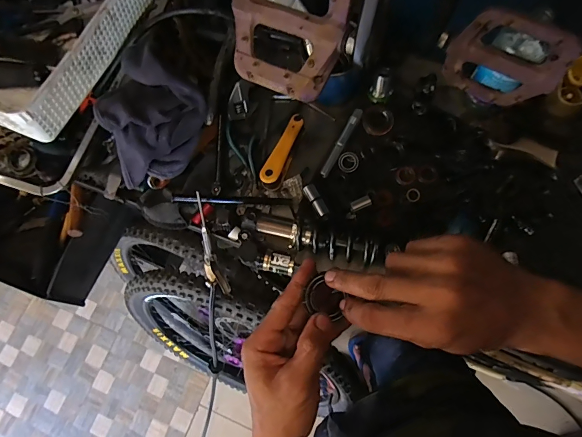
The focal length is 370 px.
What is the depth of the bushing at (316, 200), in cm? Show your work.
Edge pixels: (306, 185), (325, 217)
Actual size ≈ 5.8 cm
Size in the image = √((325 − 306)² + (217 − 185)²) = 37 px
Depth = focal length × actual size ÷ size in the image = 370 × 5.8 ÷ 37 = 58.0 cm
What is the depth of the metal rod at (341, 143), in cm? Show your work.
Edge pixels: (360, 109), (322, 176)
Actual size ≈ 12.6 cm
Size in the image = √((360 − 322)² + (176 − 109)²) = 77 px
Depth = focal length × actual size ÷ size in the image = 370 × 12.6 ÷ 77 = 60.5 cm
